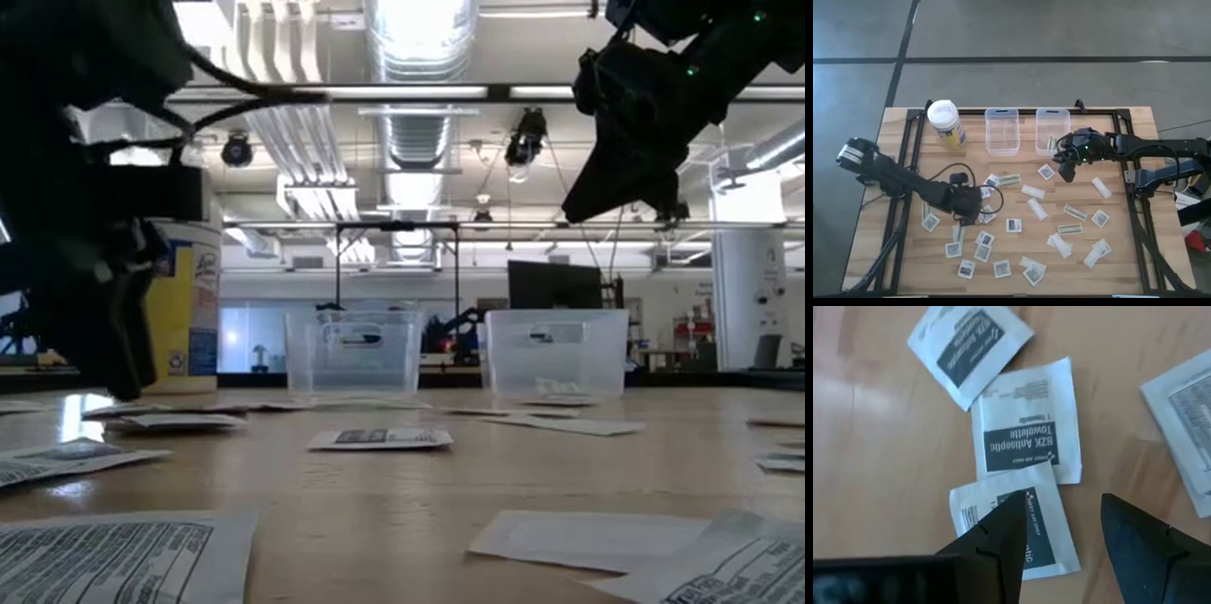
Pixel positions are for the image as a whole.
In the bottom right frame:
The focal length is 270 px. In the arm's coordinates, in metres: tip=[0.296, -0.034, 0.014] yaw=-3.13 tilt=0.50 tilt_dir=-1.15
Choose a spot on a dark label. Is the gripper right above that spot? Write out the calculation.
Dark label: pixel (1037, 533)
Going straight down, the gripper lands at: (1071, 502)
Error right in the image: about -0.016 m
Error up in the image: about -0.015 m
Image right, in the arm's axes = (cos(yaw), sin(yaw)) = (cos(-3.13), sin(-3.13)) = (-1.000, -0.012)
Image up, in the arm's axes = (-sin(yaw), cos(yaw)) = (0.012, -1.000)
Move = error right * image right + error up * image up = -0.016 * (-1.000, -0.012) + (-0.015) * (0.012, -1.000) = (0.016, 0.015) m
New position = tip + move = (0.296, -0.034) + (0.016, 0.015) = (0.312, -0.019) m
Distance to move = sqrt(0.016^2 + 0.015^2) = 0.022 m
Lined up (within 0.02 m)? 0.022 >= 0.02, so no
